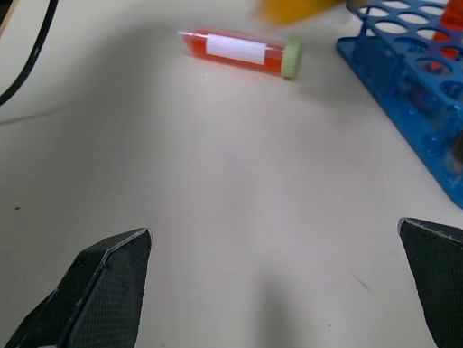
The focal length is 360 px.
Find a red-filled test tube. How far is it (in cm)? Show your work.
Position in the image: (237, 49)
Edges: (187, 45), (299, 59)
Apparent span = sqrt((299 - 187)^2 + (59 - 45)^2) = 113 px
True span: about 10.2 cm
Distance from the camera = focal length * true span / apparent span = 360 * 10.2 / 113 = 32.5 cm
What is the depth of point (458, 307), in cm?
7.4
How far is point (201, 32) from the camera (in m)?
0.314
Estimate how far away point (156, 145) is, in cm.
24.3
